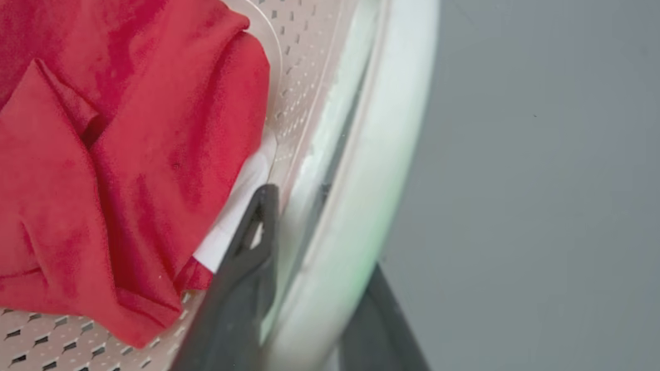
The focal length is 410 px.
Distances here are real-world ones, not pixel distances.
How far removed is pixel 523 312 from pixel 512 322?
0.015 metres

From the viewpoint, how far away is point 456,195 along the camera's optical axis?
428 millimetres

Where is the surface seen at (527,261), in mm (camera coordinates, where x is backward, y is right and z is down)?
(-430, 196, 75)

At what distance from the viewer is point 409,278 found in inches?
16.33

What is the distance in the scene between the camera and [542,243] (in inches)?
17.05

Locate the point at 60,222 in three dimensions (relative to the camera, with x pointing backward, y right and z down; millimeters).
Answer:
(-159, -112, 15)

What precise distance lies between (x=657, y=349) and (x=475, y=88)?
321 mm

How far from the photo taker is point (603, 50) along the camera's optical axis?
0.453 meters

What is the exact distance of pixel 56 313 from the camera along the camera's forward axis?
0.568 ft

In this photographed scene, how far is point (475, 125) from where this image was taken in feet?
1.431

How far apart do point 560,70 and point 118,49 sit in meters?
0.434

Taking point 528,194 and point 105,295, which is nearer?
point 105,295

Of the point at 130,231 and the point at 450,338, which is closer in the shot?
the point at 130,231

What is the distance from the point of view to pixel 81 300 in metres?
0.163

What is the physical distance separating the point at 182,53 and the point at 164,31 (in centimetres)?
1.8

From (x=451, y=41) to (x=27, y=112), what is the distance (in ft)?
1.295

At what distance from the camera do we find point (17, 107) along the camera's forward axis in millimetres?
167

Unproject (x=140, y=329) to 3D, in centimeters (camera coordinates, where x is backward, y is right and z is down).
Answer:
(-16.9, -8.1, 6.2)

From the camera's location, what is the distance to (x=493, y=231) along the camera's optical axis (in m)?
0.429

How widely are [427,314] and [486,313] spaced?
0.059m

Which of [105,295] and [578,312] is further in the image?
[578,312]
